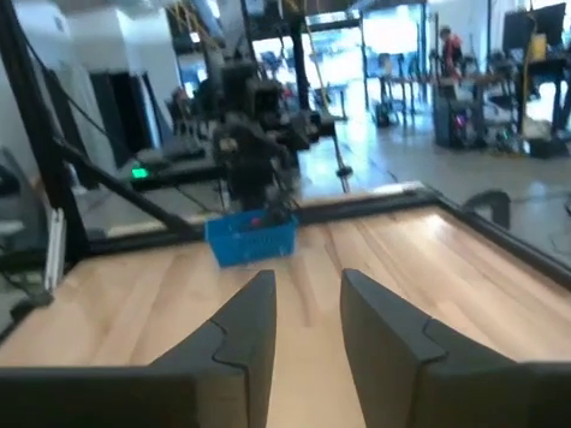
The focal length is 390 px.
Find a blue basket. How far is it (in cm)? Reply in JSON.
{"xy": [241, 245], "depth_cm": 63.9}
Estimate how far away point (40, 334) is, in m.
0.532
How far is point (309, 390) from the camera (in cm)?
36.9
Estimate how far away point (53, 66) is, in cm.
463.6
